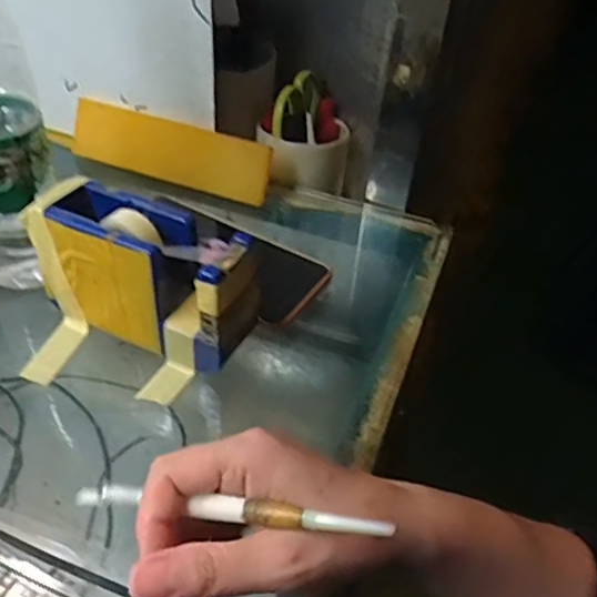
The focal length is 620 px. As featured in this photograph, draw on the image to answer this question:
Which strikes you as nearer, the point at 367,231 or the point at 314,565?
the point at 314,565

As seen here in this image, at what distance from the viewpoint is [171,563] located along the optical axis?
23.0cm

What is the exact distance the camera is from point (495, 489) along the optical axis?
110.6 cm

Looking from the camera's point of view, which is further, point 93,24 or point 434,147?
point 434,147

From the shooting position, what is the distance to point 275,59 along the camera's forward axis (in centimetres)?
60.0

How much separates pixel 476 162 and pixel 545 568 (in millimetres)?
434

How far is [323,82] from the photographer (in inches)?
23.14

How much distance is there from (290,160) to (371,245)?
0.339ft

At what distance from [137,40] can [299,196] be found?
18.6 centimetres

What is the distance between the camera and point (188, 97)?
0.525 m

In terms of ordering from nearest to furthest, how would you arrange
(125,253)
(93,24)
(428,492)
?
(428,492) → (125,253) → (93,24)

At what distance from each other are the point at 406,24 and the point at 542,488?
0.848 meters

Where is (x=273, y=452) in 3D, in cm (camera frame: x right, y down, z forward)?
(-1.1, 6.5, 26.4)

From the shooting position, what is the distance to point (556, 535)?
1.014 feet

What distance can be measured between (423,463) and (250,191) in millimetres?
769

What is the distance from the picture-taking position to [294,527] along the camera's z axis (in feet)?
0.794

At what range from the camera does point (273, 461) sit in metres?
0.261

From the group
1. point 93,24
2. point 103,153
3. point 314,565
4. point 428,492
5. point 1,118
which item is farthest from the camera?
point 103,153

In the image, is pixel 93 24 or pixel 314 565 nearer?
pixel 314 565

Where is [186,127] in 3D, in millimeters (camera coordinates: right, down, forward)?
(-96, -147, 536)

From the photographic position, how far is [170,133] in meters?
0.546

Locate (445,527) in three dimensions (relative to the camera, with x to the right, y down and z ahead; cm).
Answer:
(6.4, 10.0, 27.2)

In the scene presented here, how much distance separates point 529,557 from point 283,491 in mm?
127
